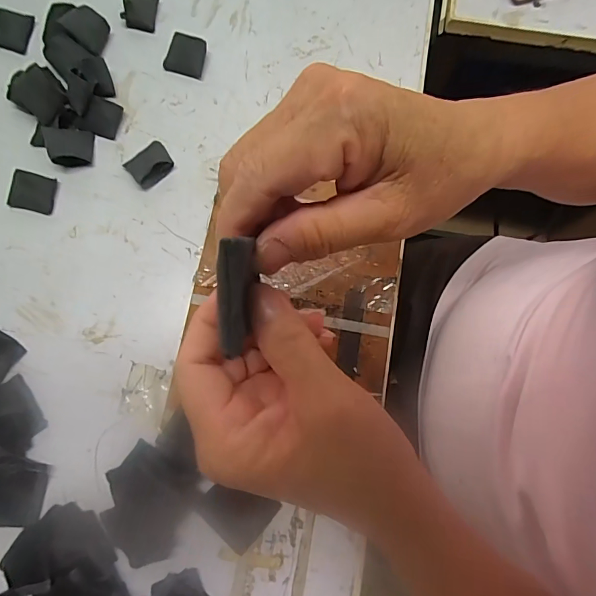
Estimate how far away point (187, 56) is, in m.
0.405
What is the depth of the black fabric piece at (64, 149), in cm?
39.2
